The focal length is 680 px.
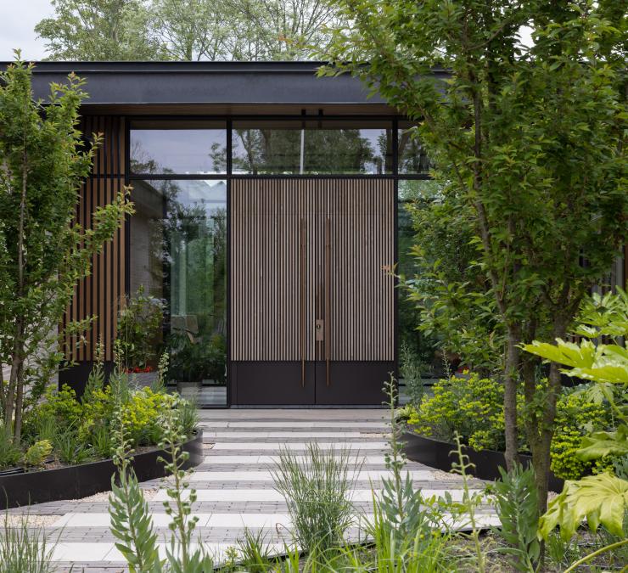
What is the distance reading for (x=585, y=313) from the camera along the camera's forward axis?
2.79 m

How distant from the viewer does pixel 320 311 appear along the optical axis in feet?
30.5

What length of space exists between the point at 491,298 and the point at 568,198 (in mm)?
564

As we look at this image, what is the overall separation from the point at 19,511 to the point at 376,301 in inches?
221

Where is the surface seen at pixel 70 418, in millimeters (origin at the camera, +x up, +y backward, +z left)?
(-1154, -5883, 2119)

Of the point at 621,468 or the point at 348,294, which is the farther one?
the point at 348,294

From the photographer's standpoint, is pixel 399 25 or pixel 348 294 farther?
pixel 348 294

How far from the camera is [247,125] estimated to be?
9.32 metres

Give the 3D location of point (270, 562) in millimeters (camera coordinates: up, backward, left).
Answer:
(-1286, -3148, 204)

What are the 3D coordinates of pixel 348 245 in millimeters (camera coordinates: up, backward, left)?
(563, -9336, -475)

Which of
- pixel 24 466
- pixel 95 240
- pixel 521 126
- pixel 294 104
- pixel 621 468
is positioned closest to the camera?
pixel 521 126

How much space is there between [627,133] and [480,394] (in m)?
3.43

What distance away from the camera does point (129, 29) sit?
19578 millimetres

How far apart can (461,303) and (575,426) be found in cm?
247

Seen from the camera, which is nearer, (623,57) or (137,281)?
(623,57)

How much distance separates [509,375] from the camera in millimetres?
2971

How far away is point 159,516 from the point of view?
4.69 metres

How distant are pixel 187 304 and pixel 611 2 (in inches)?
287

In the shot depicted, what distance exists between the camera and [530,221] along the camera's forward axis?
113 inches

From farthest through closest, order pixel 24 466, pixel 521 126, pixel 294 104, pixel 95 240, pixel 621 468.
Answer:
pixel 294 104 > pixel 95 240 > pixel 24 466 > pixel 621 468 > pixel 521 126

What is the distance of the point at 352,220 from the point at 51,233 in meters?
4.58

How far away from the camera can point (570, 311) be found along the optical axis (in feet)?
10.1

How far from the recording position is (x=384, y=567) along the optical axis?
228cm
